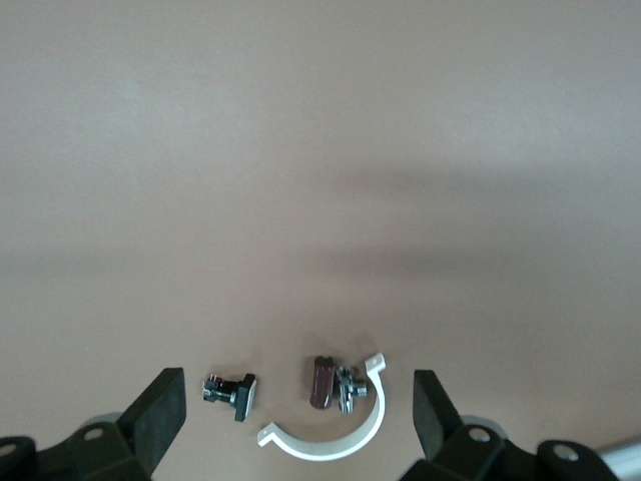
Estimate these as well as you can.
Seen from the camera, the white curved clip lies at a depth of 524 millimetres.
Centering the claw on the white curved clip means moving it 31 millimetres to the right and 245 millimetres down.
